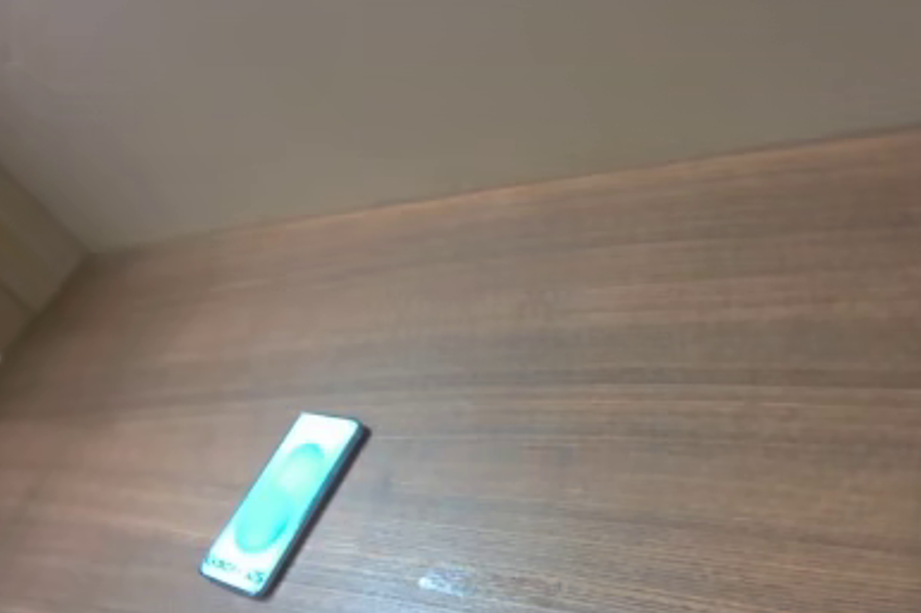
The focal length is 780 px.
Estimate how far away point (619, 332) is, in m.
0.532
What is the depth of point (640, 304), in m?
0.541
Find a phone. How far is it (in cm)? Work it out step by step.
Position in the image: (258, 542)
Opposite edges: (230, 585), (336, 418)
Size in pixels = √((336 - 230)² + (585 - 418)²) = 198 px
Actual size ≈ 14.1 cm
Depth = focal length · actual size / size in pixels = 780 · 14.1 / 198 = 55.5 cm
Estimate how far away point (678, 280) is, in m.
0.540
